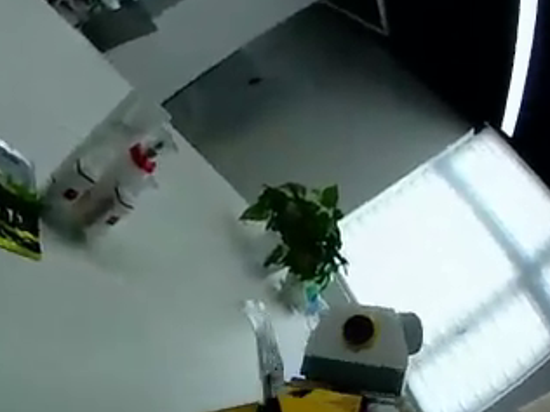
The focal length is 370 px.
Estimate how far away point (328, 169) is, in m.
2.915
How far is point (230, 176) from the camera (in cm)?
319.2
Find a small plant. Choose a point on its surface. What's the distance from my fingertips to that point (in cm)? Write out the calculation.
Where the fingertips would meet: pixel (255, 372), depth ≈ 12.4 cm
Small plant: pixel (303, 214), depth ≈ 118.0 cm
Forward = object depth - fingertip depth = 118.0 - 12.4 = 105.6 cm
Right of the fingertips ≈ 13.5 cm
Down from the fingertips ≈ -10.4 cm
Straight-line distance = √(forward² + right² + down²) = √(105.6² + 13.5² + (-10.4)²) = 107.0 cm
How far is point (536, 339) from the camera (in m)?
1.933
